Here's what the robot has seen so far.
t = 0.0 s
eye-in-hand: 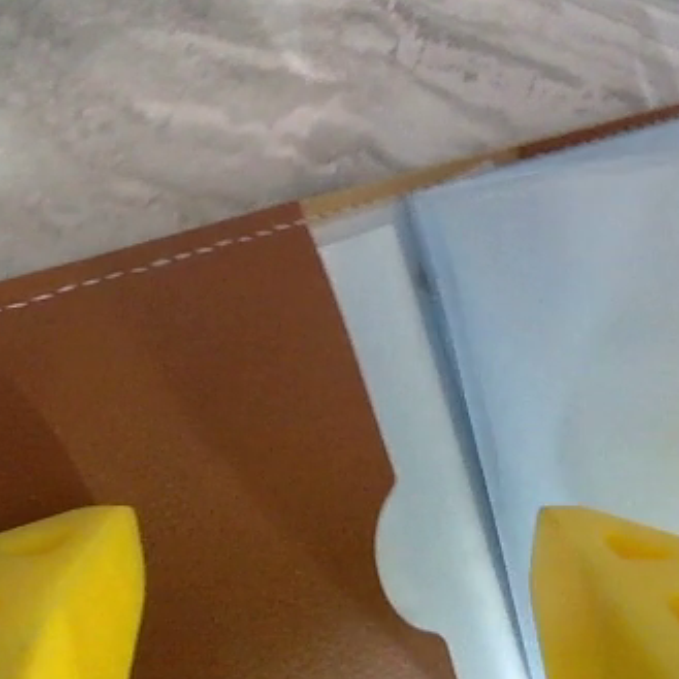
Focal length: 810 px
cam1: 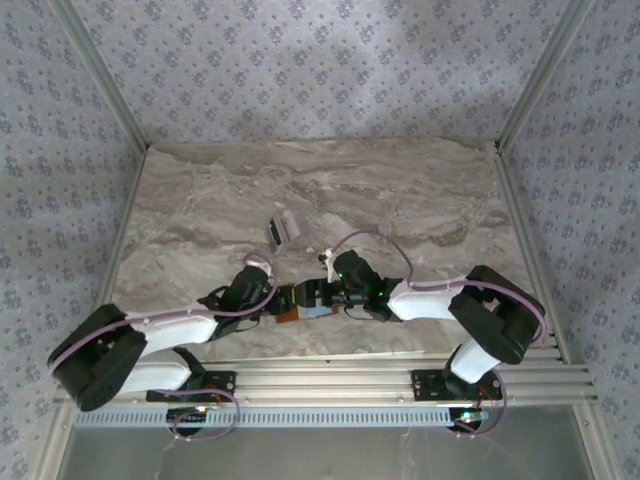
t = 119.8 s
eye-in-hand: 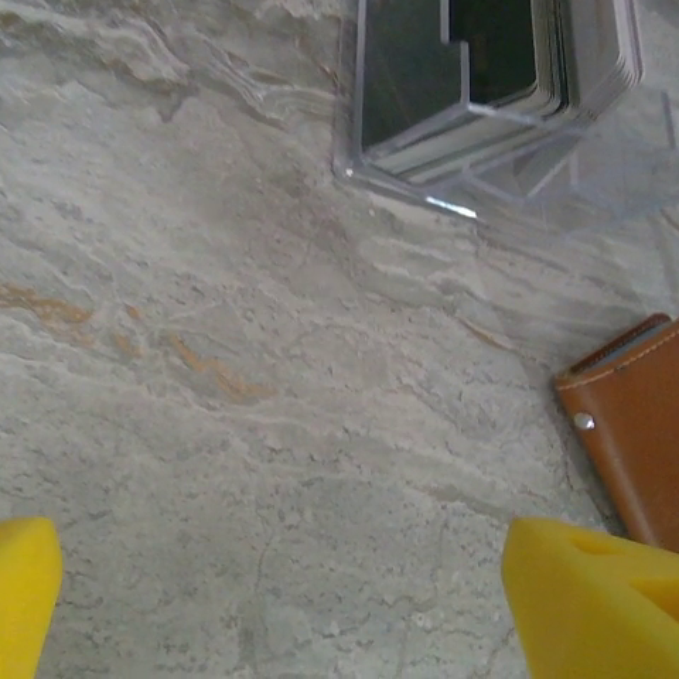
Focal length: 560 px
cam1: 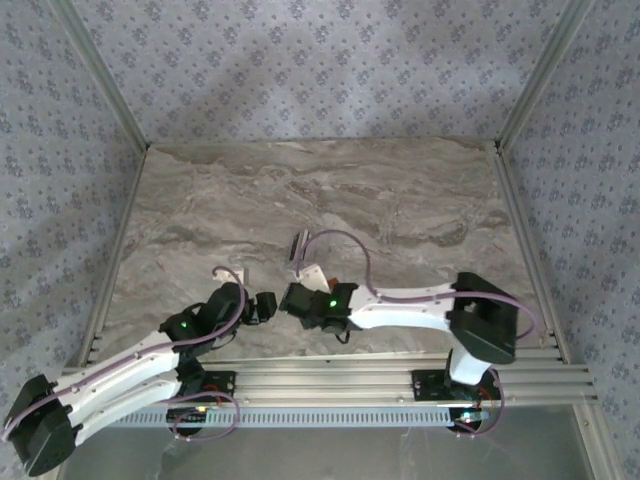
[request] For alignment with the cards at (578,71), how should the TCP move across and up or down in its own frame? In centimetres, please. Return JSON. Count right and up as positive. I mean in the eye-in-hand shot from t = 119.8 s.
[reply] {"right_cm": 8.4, "up_cm": 7.3}
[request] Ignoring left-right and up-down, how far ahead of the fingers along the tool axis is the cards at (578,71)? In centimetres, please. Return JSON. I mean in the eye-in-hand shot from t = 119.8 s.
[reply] {"value_cm": 10.6}
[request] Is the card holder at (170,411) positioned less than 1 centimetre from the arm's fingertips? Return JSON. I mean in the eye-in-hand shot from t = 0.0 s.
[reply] {"value": false}
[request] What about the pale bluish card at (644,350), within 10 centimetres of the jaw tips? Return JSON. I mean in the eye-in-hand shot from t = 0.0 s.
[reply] {"value": true}
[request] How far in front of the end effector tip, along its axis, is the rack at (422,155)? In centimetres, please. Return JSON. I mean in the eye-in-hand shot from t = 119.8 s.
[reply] {"value_cm": 11.4}
